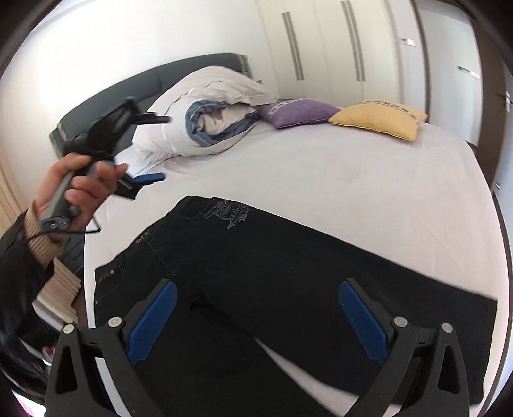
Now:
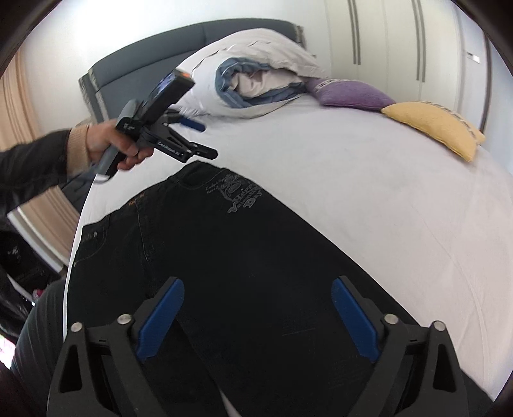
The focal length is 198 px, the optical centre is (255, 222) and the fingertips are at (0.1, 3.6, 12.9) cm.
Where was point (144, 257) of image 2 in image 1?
[171, 274]
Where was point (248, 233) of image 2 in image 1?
[249, 238]
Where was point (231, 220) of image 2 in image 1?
[232, 233]
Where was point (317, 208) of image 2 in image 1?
[293, 209]
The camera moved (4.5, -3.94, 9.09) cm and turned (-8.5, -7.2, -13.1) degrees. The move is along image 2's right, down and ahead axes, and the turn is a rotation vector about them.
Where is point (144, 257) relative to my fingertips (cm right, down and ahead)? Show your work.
In image 1: (171, 274)
Lens distortion: too large to triangulate
Estimated depth ~ 27.2 cm
Right of the camera ~ -17.4 cm
Down from the camera ~ 5.4 cm
From the fingertips = (right, down, depth) - fingertips = (-17.4, 5.4, 27.2) - (0.1, 3.6, 12.9) = (-17.5, 1.8, 14.3) cm
Between the fingers? no
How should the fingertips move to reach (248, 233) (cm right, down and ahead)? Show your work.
In image 1: (249, 238)
Lens distortion: small
Without the rotation = (249, 238) rotated by (8.5, 7.2, 13.1) degrees = (274, 210)
Disparity in x = 274 - 248 = 26 px
Pixels from centre = 274 - 255 = 19 px
Depth = (focal length * move right - pixels from centre * move ahead) / disparity = (198 * 4.5 - 19 * 9.09) / 26 = (891 - 172.71) / 26 = 718.29 / 26 = 27.6 cm
Right of the camera = (x - centre x) * depth / focal length = (248 - 255) * 27.6 / 198 = -1.0 cm
Down from the camera = (y - centre y) * depth / focal length = (233 - 222) * 27.6 / 198 = 1.5 cm
From the fingertips = (right, down, depth) - fingertips = (-1.0, 1.5, 27.6) - (0.1, 3.6, 12.9) = (-1.1, -2.1, 14.7) cm
Between the fingers? no
